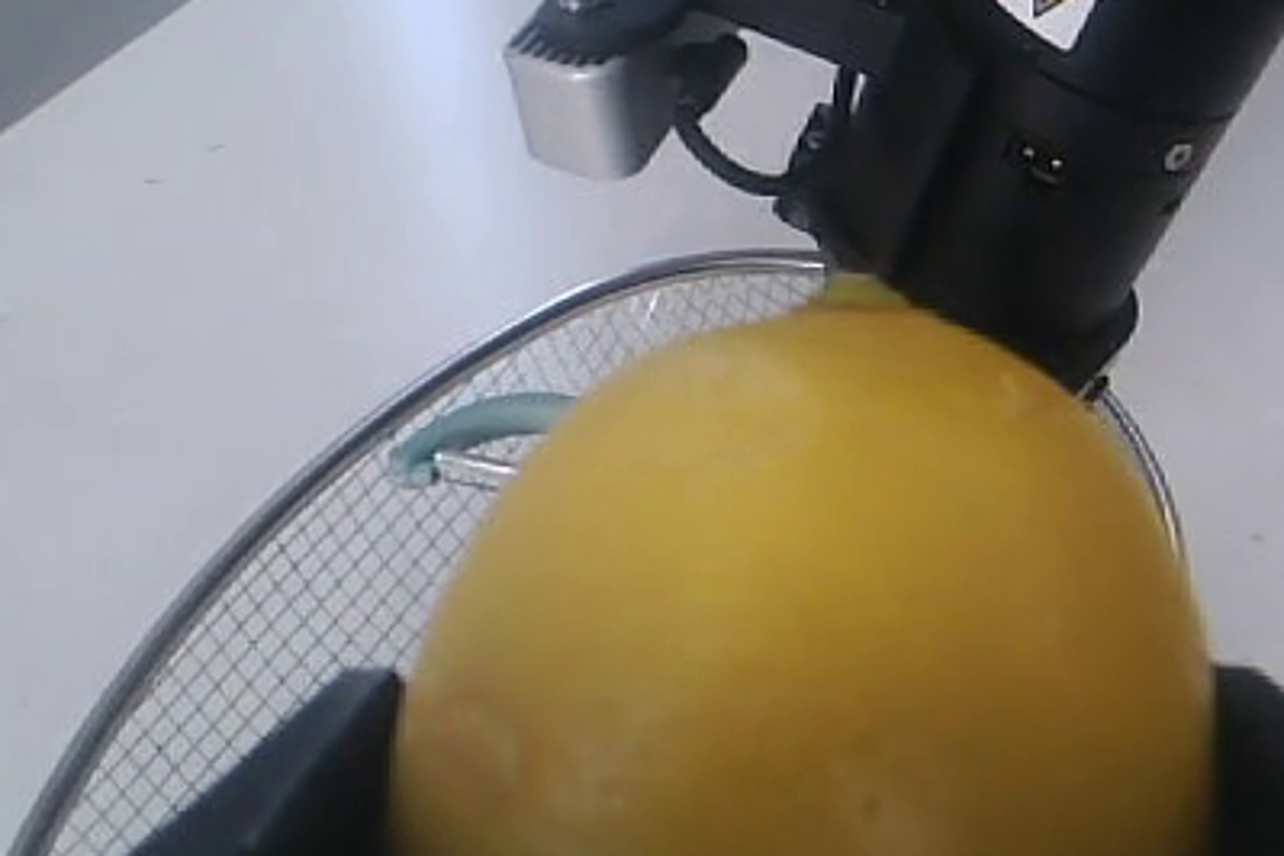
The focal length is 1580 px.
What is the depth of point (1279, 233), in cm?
54.5
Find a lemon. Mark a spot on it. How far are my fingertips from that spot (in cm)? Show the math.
Where the fingertips would meet: pixel (798, 778), depth ≈ 12.0 cm
Lemon: pixel (799, 735), depth ≈ 8.7 cm
Ahead = object depth - fingertip depth = 8.7 - 12.0 = -3.3 cm
Right of the fingertips ≈ 0.0 cm
Down from the fingertips ≈ -1.1 cm
Straight-line distance = √(ahead² + right² + down²) = √((-3.3)² + 0.0² + (-1.1)²) = 3.5 cm
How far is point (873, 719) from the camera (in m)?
0.088
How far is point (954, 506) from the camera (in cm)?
9.4
